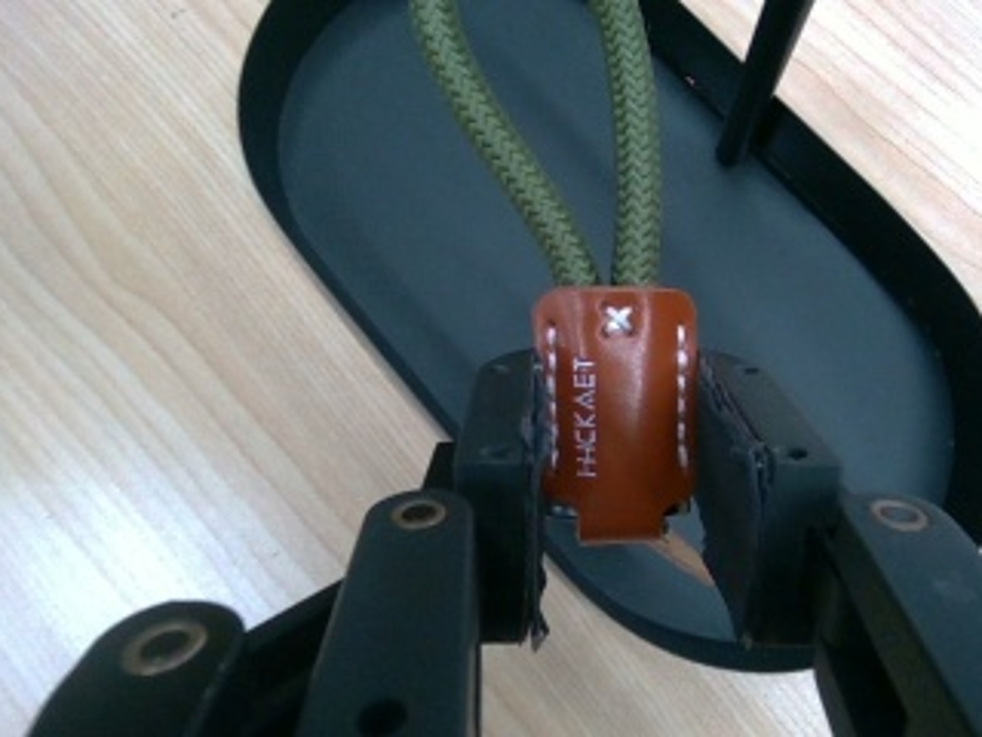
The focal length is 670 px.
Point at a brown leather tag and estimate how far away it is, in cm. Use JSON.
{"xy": [612, 388], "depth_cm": 8.5}
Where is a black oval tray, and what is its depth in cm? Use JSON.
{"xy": [375, 216], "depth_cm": 25.0}
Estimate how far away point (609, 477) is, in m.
0.086
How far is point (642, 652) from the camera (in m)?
0.219
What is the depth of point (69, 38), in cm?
26.9
